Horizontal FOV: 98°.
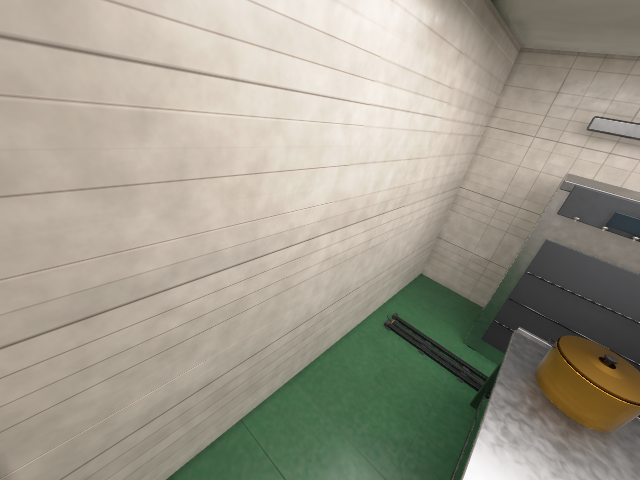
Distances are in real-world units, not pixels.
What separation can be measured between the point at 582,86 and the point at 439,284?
9.014 feet

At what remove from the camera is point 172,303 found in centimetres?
115.2

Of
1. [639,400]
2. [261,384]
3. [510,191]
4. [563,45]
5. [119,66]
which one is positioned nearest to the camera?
[119,66]

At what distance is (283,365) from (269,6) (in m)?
2.18

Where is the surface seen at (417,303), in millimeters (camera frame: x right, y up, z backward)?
(1292, -842, -3711)

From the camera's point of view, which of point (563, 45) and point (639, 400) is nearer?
point (639, 400)

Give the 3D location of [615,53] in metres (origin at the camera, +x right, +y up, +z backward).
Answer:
(2.699, 1.703, -2.557)

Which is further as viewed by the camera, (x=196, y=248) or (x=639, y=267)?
(x=639, y=267)

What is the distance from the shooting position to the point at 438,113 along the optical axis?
7.292 ft

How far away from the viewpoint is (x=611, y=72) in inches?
103.43

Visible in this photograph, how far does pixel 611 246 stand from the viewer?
220.9 cm

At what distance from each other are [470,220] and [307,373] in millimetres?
2862

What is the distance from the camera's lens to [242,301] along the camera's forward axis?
4.848ft

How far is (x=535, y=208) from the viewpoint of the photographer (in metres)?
3.25

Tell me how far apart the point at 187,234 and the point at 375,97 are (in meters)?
1.20

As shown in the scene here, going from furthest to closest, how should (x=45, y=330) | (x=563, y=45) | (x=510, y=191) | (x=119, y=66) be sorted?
(x=510, y=191)
(x=563, y=45)
(x=45, y=330)
(x=119, y=66)

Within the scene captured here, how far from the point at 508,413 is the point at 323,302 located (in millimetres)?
1310

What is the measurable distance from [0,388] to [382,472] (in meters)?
2.13

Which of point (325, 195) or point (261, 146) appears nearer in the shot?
point (261, 146)

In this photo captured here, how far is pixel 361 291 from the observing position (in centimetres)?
276.2

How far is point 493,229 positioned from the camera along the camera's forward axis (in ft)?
11.79

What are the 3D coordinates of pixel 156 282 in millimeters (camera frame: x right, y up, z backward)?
(-616, -160, -1054)

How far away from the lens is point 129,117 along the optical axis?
0.77m
